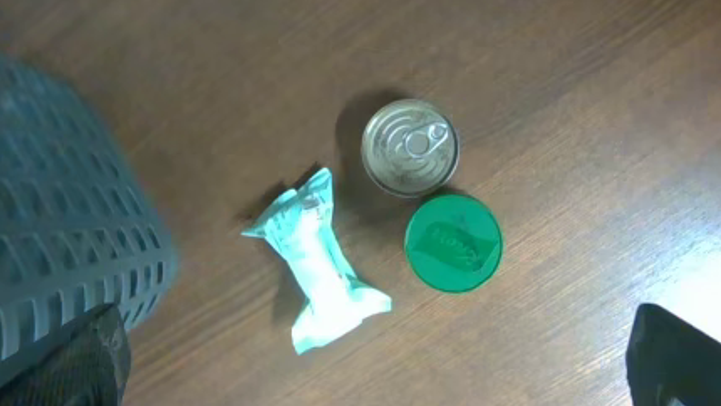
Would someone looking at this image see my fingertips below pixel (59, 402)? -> No
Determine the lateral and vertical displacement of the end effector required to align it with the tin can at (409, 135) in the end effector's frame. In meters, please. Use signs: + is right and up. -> 0.020, -0.107
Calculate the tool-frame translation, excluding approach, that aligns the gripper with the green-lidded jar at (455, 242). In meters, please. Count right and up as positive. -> 0.048, -0.147
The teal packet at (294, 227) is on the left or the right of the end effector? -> left
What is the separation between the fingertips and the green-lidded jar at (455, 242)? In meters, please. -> 0.276
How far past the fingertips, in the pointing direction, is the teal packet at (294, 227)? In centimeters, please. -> 28.1
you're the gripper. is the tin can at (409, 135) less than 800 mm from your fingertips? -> Yes
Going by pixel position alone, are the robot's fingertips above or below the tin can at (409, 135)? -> Below
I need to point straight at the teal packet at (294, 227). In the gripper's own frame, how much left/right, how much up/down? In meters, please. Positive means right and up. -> -0.069, -0.171
